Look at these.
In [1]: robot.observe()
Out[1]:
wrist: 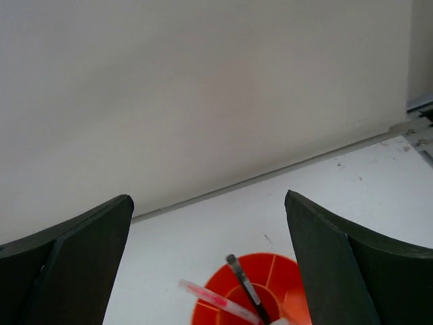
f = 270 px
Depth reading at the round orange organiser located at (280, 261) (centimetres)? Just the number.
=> 29.6
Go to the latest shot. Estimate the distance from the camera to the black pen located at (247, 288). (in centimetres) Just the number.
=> 25.7
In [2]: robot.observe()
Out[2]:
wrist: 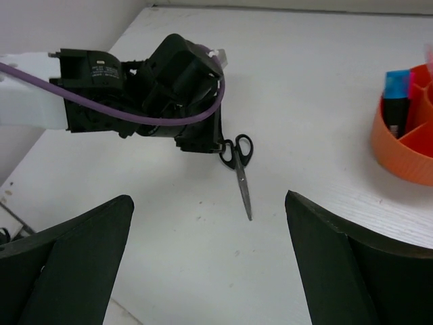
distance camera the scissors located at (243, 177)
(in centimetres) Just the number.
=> 45.9
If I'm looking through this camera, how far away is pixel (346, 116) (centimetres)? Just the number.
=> 45.1
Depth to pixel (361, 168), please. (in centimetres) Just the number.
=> 40.5
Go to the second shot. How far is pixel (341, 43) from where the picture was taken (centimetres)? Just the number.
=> 52.6
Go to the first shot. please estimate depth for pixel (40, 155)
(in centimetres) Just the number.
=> 46.2
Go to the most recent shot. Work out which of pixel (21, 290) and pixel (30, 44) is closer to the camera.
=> pixel (21, 290)
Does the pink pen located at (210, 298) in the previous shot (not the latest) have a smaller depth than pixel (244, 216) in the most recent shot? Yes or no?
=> yes
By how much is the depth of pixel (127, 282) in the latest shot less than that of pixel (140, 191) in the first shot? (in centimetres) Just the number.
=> 10.2
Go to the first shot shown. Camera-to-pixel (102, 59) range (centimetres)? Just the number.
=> 36.0
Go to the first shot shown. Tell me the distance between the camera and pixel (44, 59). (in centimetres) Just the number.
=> 35.3
